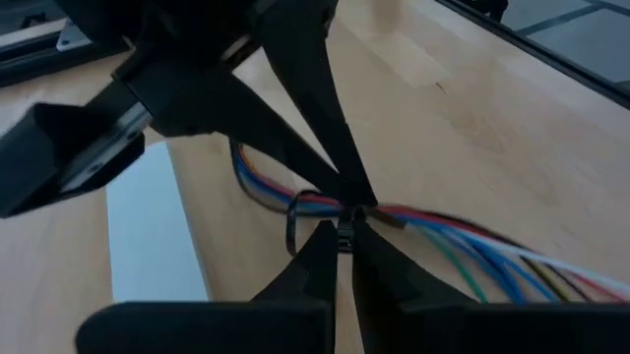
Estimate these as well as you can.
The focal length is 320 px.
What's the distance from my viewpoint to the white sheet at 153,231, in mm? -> about 213 millimeters
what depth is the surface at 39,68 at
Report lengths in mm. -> about 371 millimeters
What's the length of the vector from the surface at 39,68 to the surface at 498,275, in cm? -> about 50.4 centimeters
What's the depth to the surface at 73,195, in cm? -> about 11.2 centimeters
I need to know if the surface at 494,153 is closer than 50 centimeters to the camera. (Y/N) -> Y
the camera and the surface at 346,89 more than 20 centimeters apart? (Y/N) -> Y
